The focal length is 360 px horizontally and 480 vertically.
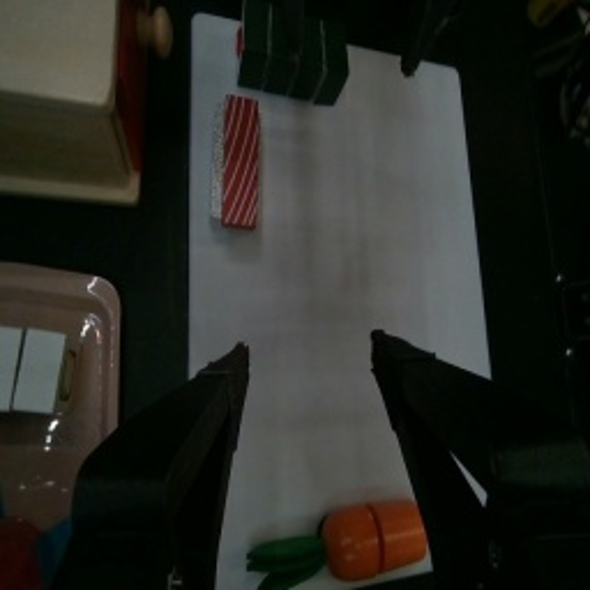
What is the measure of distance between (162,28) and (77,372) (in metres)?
0.203

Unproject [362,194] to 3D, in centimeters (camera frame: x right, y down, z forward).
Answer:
(6.6, -7.6, 35.7)

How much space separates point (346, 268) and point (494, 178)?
0.210 m

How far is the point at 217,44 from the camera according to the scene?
1.094ft

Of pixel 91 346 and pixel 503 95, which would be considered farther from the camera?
pixel 503 95

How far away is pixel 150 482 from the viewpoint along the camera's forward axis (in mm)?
70

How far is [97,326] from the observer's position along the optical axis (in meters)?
0.269

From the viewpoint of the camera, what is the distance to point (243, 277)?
1.020 ft

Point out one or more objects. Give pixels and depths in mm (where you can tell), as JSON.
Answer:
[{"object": "pale wooden box", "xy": [65, 104], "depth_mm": 198}, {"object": "toy carrot", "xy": [369, 538], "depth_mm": 274}, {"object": "dark green block", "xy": [296, 47]}, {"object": "pinkish tray", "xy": [93, 406], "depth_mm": 261}, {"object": "cutting board", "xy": [346, 254], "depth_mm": 343}]

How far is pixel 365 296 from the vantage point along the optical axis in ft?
1.122

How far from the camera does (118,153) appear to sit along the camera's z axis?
0.243 meters

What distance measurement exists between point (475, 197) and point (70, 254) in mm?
398

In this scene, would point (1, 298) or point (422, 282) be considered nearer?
point (1, 298)

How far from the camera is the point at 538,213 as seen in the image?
424 millimetres

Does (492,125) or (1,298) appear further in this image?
(492,125)

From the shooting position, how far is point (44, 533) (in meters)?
0.235

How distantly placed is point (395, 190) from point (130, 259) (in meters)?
0.255

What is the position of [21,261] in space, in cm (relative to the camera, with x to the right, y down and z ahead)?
(-20.4, -2.0, 26.6)
